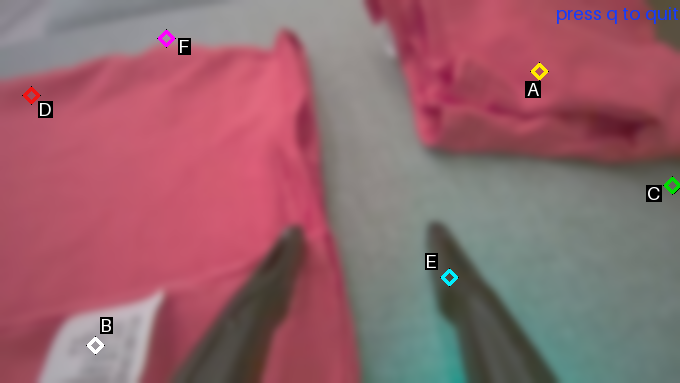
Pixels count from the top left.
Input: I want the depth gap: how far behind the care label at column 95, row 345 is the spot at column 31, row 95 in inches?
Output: ~3.6 inches.
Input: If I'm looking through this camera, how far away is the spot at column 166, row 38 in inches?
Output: ~9.0 inches.
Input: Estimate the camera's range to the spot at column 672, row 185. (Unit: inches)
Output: ~4.7 inches.
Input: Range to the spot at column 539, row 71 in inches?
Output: ~5.0 inches.
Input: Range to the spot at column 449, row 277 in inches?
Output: ~3.1 inches.
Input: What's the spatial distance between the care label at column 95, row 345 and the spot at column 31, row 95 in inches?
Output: ~6.5 inches.
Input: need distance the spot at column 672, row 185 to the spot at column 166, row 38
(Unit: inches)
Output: ~12.2 inches.
